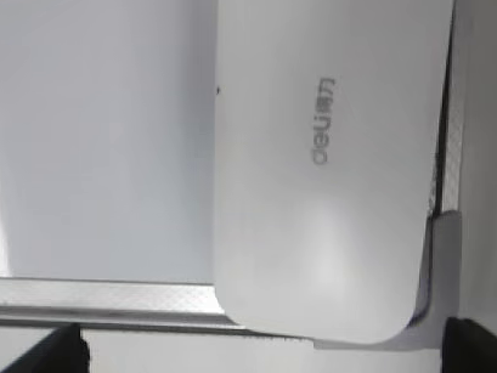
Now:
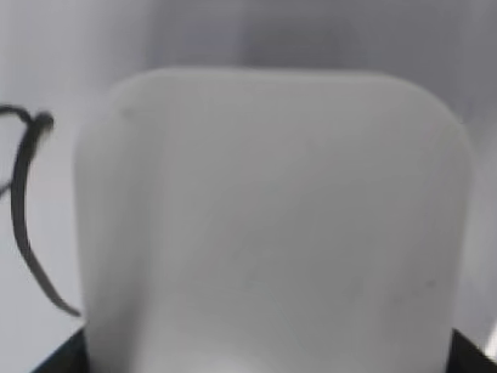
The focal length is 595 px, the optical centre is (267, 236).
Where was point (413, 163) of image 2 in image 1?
out of view
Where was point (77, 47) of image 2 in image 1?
out of view
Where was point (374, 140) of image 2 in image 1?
out of view
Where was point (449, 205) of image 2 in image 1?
out of view
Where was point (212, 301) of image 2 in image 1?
out of view
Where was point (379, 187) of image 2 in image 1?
out of view
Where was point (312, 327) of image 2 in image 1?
out of view
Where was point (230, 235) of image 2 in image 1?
out of view
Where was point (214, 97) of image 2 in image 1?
out of view
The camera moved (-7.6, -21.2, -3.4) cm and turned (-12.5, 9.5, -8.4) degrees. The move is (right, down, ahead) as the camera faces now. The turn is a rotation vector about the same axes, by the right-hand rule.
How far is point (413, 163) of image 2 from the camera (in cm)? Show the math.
Same point in image 1: out of view, so can't triangulate
Estimated depth ≈ 9.1 cm
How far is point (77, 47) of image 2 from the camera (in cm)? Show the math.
Same point in image 1: out of view, so can't triangulate
Estimated depth ≈ 14.0 cm
